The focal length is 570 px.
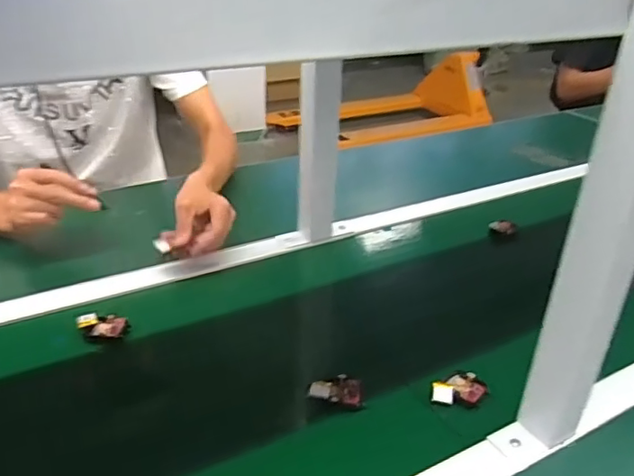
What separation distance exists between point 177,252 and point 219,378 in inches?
12.84

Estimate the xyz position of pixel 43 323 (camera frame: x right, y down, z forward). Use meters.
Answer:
(-0.303, 0.094, 0.637)

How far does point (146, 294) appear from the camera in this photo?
0.867 m

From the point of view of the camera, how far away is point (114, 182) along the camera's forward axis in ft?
3.446

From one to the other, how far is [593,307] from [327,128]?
410 millimetres

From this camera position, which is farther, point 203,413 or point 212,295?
point 203,413

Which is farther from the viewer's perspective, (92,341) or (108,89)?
(108,89)

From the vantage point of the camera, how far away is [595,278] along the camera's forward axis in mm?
448

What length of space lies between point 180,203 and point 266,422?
0.427 metres

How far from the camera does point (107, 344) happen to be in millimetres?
643

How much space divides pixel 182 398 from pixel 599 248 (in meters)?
0.754

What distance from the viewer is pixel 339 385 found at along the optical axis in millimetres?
578

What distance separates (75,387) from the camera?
0.933 m

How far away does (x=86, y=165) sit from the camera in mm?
1006

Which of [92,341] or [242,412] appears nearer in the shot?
[92,341]

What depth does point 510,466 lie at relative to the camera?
504mm

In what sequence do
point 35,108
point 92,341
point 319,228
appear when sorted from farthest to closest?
point 35,108
point 319,228
point 92,341

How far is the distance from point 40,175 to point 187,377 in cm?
42.6

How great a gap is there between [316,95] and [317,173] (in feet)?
0.343

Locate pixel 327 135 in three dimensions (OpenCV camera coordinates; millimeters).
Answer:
(14, -135, 756)

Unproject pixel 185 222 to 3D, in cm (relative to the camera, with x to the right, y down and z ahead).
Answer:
(-17.5, -2.1, 76.5)

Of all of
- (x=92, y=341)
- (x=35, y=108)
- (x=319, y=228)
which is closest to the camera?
(x=92, y=341)

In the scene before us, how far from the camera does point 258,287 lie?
0.873 m
